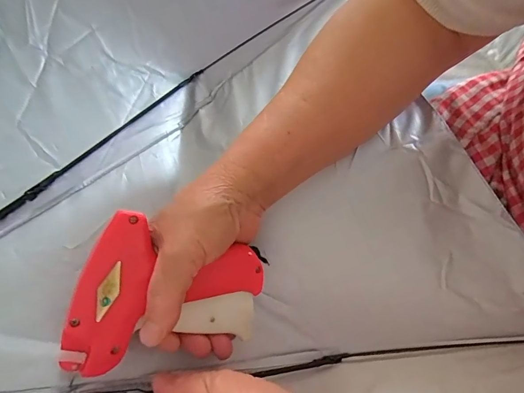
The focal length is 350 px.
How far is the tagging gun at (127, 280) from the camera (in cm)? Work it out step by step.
Edge pixels: (73, 292), (261, 292)
Real span ~ 13.0 cm
Span in the image = 261 - 73 = 188 px
Depth = focal length * real span / span in the image = 350 * 13.0 / 188 = 24.2 cm
